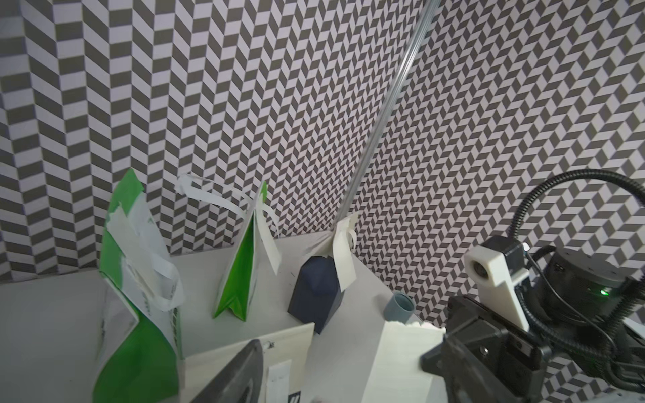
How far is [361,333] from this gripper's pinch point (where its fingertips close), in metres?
0.560

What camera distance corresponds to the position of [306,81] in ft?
1.800

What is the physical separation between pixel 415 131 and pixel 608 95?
1.389 ft

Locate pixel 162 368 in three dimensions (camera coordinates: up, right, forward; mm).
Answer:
(-204, -260, 322)

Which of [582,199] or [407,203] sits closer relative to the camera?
[582,199]

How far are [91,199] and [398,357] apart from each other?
1.785 feet

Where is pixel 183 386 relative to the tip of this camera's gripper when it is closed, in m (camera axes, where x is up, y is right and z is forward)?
(-0.085, -0.137, 0.097)

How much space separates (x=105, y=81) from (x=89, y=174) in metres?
0.147

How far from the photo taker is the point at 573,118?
52.1cm

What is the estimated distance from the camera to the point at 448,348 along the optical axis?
8.7 cm

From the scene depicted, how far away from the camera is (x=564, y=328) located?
23.6cm

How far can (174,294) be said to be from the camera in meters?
0.338

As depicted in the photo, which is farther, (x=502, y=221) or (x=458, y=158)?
(x=458, y=158)

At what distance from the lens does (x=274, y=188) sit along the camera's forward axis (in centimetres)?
66.8

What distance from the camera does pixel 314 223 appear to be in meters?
0.908

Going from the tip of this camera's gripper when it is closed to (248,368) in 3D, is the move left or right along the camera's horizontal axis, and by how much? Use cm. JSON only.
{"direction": "left", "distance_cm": 3.2}

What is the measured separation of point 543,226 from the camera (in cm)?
57.3

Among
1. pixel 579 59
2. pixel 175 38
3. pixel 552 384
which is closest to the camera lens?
pixel 175 38

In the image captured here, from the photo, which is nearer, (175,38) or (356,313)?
(175,38)

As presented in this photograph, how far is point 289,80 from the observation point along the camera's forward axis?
0.518m

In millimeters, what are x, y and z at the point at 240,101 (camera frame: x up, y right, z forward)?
(224, -213, 471)

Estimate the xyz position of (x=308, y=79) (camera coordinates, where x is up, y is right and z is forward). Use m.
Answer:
(0.313, -0.081, 0.549)

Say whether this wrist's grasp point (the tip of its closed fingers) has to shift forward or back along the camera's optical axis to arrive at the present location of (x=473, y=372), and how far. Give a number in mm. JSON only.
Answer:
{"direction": "back", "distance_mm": 25}

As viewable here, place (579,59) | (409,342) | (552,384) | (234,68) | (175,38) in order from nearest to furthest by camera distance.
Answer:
1. (409,342)
2. (175,38)
3. (234,68)
4. (579,59)
5. (552,384)

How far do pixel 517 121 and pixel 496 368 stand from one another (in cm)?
60.4

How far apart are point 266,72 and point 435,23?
1.817 ft

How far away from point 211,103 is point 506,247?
52.1cm
